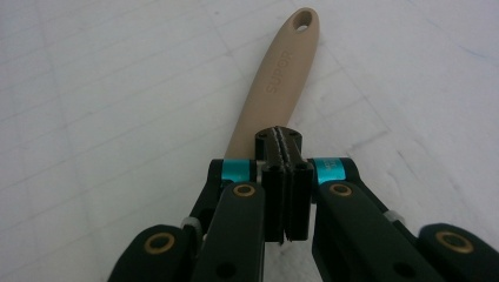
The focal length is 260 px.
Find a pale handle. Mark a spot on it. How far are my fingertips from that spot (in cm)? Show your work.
Where the fingertips would meet: at (269, 155), depth ≈ 11.2 cm
Pale handle: at (281, 75), depth ≈ 9.8 cm
Ahead = object depth − fingertip depth = 9.8 − 11.2 = -1.4 cm
Right of the fingertips ≈ 0.4 cm
Down from the fingertips ≈ -3.1 cm
Distance = √(ahead² + right² + down²) = √((-1.4)² + 0.4² + (-3.1)²) = 3.4 cm
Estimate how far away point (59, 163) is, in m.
0.12
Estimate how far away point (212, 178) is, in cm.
8.2
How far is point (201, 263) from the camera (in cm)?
4.7
